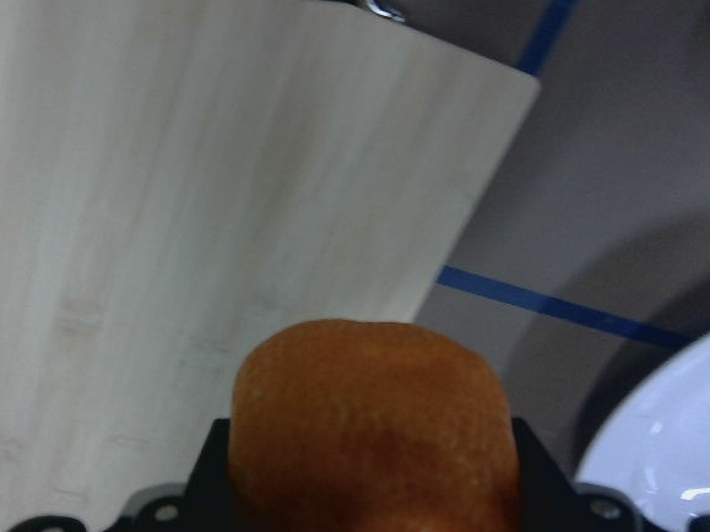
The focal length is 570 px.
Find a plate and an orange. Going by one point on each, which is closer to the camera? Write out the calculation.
Plate: at (649, 452), depth: about 28.9 cm
Orange: at (370, 428), depth: about 12.3 cm
Comparison: 12.3 < 28.9
Closer to the camera: orange
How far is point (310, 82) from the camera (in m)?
0.213
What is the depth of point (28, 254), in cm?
23.5
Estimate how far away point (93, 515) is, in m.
0.299
